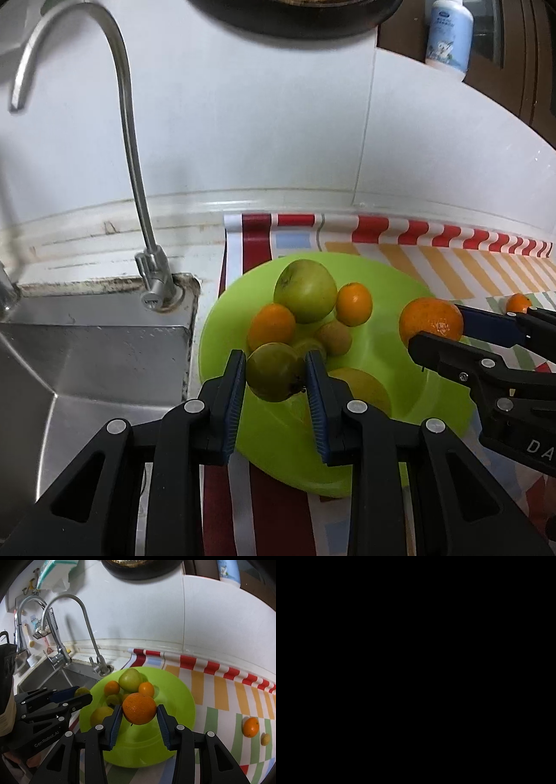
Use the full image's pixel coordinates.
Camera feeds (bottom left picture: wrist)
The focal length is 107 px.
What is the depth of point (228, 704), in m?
0.169
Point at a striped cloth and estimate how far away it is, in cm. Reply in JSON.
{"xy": [224, 690], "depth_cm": 19.7}
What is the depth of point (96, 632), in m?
0.360
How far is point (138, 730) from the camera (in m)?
0.165
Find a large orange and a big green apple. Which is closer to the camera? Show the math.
Large orange: pixel (139, 711), depth ≈ 10.8 cm
Big green apple: pixel (131, 678), depth ≈ 20.4 cm
Comparison: 10.8 < 20.4
Answer: large orange
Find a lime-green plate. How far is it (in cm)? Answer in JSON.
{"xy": [172, 684], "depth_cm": 21.7}
